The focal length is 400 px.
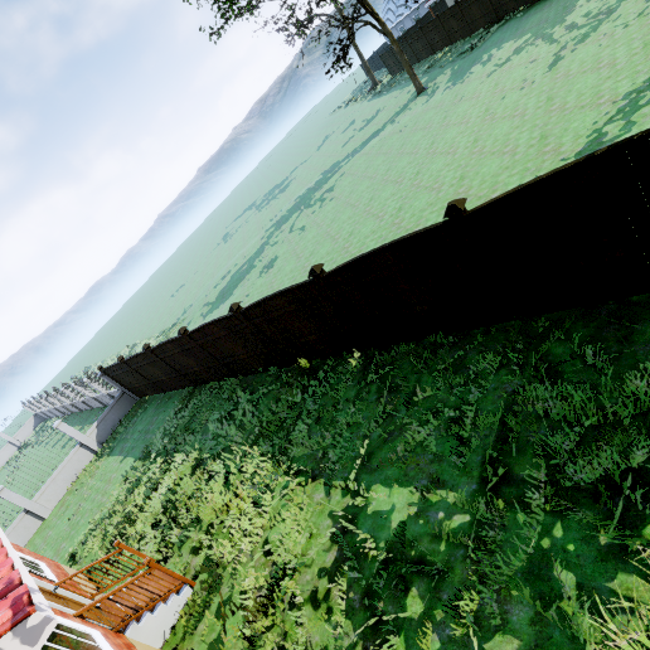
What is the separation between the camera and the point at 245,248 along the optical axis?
32.3 m

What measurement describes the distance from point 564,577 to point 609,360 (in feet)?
9.33

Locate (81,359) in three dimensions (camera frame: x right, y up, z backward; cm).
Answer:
(-3695, -519, -6267)

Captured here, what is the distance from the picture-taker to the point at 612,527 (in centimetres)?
410

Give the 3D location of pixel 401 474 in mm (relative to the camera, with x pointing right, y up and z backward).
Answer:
(1244, -2418, -6540)

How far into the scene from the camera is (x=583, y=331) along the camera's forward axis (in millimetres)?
5984

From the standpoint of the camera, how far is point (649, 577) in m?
3.74

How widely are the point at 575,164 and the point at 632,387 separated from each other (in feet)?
9.33

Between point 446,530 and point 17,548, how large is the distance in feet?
36.5

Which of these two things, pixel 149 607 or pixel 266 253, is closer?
pixel 149 607

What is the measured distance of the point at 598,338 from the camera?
5740mm

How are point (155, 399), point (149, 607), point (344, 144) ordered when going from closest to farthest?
point (149, 607), point (155, 399), point (344, 144)

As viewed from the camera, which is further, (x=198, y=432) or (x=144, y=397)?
(x=144, y=397)

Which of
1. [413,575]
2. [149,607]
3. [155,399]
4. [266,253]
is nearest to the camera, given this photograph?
[413,575]

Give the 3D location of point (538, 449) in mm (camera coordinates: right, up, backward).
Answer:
(2804, -1622, -5212)

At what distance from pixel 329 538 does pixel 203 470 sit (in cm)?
529

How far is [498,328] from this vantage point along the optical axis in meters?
7.26

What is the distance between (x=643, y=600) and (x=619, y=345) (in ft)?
10.2

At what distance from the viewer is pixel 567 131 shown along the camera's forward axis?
10322 millimetres

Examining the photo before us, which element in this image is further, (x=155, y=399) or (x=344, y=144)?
(x=344, y=144)

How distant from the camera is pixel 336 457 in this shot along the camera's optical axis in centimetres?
784

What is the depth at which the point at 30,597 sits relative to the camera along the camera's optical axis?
3.38 meters

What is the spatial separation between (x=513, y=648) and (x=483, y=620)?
1.26 ft
